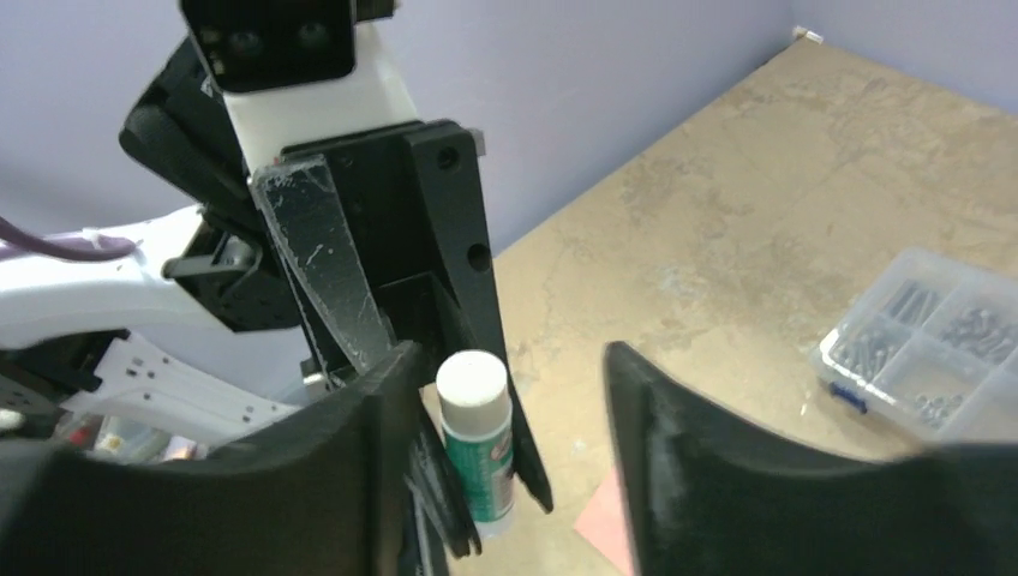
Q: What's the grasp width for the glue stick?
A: 18 mm.
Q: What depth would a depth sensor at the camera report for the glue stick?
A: 137 mm.
